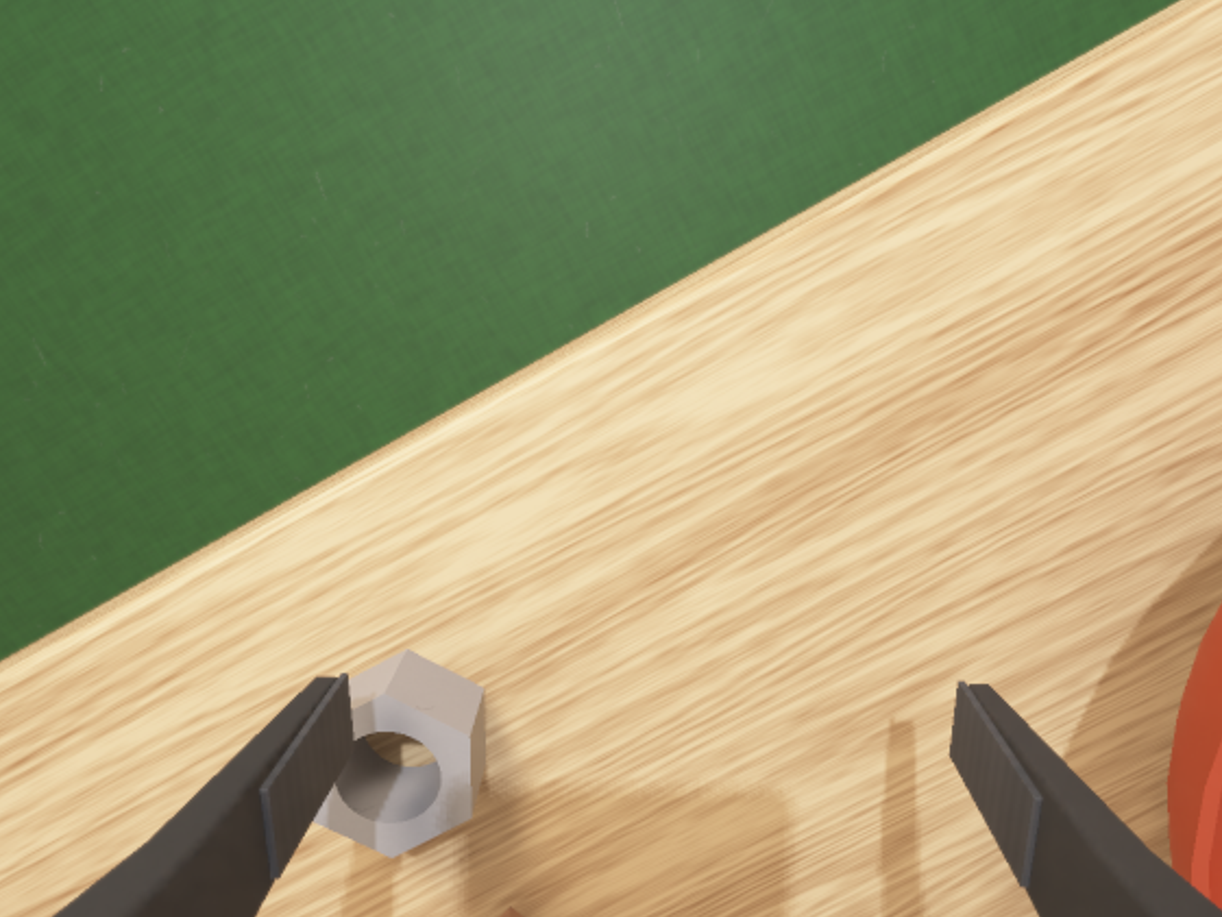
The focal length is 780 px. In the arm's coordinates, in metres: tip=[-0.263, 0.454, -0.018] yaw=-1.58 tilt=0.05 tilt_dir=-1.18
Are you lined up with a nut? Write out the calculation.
Nut: at (397, 791)
Where the gripper would land: (646, 627)
Gap right in the image ≈ -0.053 m
Gap up in the image ≈ -0.032 m
Image right, in the arm's axes = (cos(yaw), sin(yaw)) = (cos(-1.58), sin(-1.58)) = (-0.009, -1.000)
Image up, in the arm's axes = (-sin(yaw), cos(yaw)) = (1.000, -0.009)
Move = gap right × image right + gap up × image up = -0.053 × (-0.009, -1.000) + (-0.032) × (1.000, -0.009) = (-0.032, 0.053) m
Goal = tip + move = (-0.263, 0.454) + (-0.032, 0.053) = (-0.295, 0.507) m
Distance to move = √((-0.032)² + 0.053²) = 0.062 m
Lined up (within 0.02 m)? 0.062 ≥ 0.02, so no
